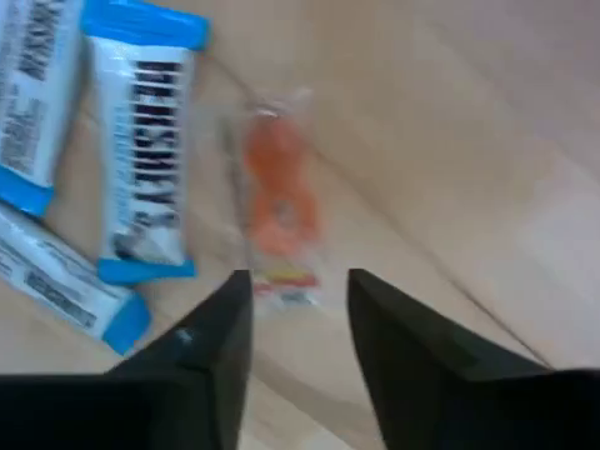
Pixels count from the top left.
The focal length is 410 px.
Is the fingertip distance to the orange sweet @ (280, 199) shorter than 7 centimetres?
Yes.
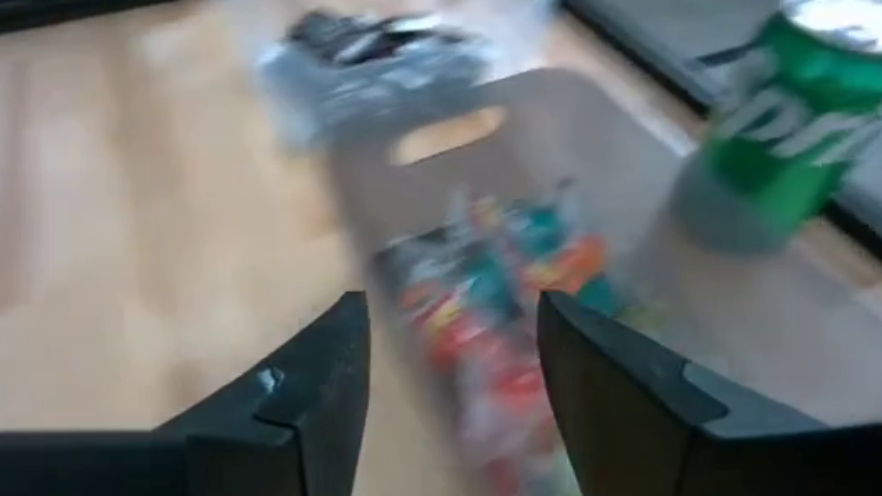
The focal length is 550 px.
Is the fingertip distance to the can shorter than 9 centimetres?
No.
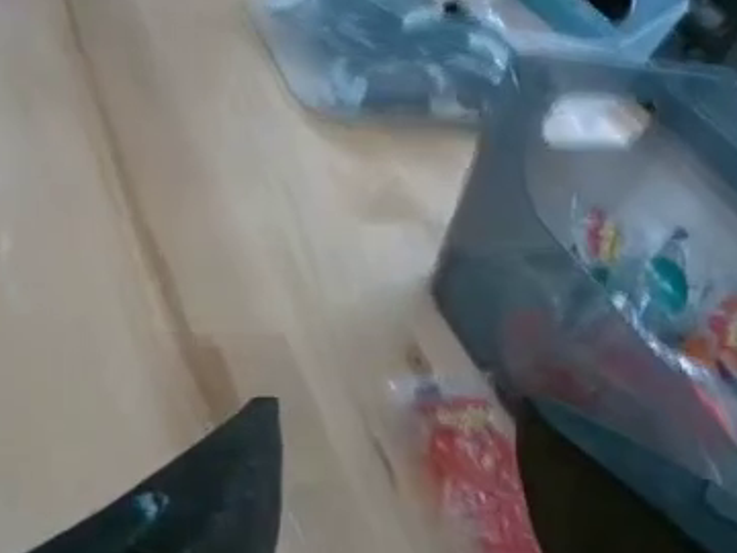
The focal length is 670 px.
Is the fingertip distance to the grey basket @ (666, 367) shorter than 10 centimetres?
Yes.
